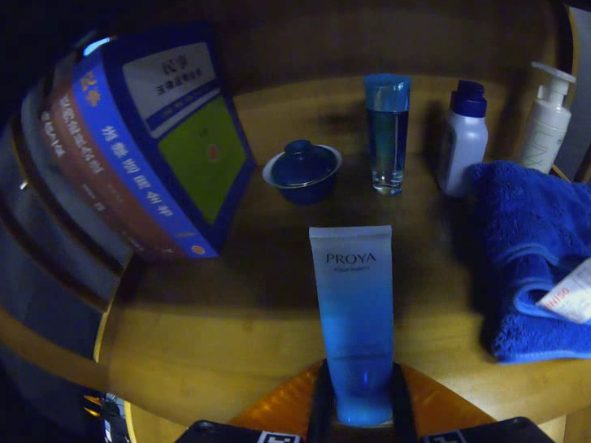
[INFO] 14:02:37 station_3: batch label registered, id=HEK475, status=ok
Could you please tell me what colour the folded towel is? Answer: The folded towel is blue.
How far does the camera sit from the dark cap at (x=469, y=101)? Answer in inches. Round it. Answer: 7 inches.
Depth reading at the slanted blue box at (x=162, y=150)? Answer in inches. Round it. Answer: 7 inches.
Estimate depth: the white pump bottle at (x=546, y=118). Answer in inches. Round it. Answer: 6 inches.
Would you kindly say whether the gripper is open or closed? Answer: Partly open, around a tube
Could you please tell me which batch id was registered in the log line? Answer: HEK475
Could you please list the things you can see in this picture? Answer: Books, lidded bowl, bottles, tube, towel, table, gripper
